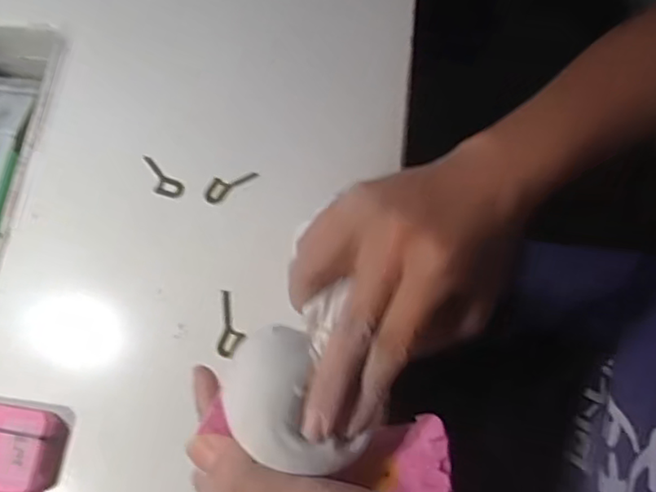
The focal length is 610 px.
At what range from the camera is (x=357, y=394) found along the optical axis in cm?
27.1

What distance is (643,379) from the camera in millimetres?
315

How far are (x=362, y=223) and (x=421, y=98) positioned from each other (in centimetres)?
94.8

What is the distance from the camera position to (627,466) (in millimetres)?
307

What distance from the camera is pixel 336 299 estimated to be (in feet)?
0.93

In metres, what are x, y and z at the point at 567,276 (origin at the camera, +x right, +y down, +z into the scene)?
(0.195, 0.025, 0.507)

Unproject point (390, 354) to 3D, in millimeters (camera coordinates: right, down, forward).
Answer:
(27, 48, 270)

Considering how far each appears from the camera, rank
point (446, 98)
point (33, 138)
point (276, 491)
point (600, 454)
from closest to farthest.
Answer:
point (276, 491) < point (600, 454) < point (33, 138) < point (446, 98)

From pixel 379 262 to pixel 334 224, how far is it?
0.03 m

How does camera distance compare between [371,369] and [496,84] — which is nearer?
[371,369]

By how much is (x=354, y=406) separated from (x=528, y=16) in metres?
1.08

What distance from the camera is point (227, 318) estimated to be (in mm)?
378

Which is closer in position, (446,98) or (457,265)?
(457,265)

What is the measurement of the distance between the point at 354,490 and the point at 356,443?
2.2cm

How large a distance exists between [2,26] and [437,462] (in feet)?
1.43

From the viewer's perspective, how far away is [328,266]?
27.4cm

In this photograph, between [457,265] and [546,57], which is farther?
[546,57]

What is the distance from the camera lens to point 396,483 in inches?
11.11

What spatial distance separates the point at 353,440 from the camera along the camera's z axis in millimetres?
275

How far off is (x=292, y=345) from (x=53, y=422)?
0.557 ft

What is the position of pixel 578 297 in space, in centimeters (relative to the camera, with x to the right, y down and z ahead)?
(19.1, 4.0, 47.7)

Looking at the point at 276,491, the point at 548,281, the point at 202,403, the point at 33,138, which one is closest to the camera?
the point at 276,491

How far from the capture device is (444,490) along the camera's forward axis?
27.0 cm
